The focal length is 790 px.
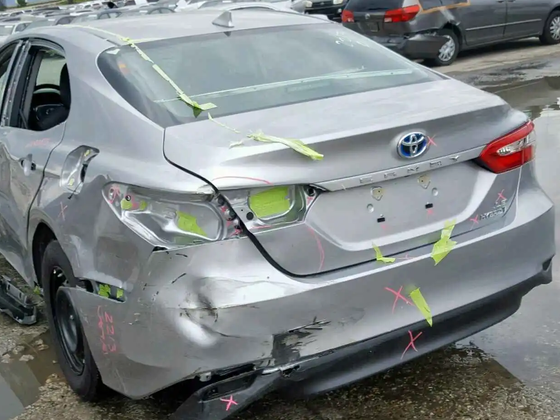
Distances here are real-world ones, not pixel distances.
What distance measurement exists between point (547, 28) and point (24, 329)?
535 inches

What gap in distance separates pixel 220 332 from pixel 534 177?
5.23 ft

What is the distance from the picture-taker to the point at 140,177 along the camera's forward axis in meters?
2.80

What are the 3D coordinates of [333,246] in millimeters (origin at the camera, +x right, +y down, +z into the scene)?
(190, 129, 2798)

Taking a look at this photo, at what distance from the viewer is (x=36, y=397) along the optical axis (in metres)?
3.76

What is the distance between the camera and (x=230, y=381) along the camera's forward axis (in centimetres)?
274

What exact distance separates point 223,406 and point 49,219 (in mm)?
1303

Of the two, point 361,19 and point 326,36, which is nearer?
point 326,36

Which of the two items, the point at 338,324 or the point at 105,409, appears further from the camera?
the point at 105,409

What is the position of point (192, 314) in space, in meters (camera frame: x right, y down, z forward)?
(-0.30, 0.35, 2.67)

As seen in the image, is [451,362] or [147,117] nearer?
[147,117]

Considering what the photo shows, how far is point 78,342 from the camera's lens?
354cm

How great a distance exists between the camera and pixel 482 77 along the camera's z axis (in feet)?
40.6

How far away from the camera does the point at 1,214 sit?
4494 millimetres

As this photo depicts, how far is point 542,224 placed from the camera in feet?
10.9

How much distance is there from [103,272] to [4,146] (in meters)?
1.66

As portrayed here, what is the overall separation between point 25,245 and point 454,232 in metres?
2.22

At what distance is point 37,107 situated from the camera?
13.6ft

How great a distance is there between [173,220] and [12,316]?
2.37 meters

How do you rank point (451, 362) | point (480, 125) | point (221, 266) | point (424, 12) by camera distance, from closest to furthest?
point (221, 266), point (480, 125), point (451, 362), point (424, 12)

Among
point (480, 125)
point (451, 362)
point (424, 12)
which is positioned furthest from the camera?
point (424, 12)

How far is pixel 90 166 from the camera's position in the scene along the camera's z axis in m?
3.16

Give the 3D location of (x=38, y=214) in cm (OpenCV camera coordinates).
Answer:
(-113, 2, 366)
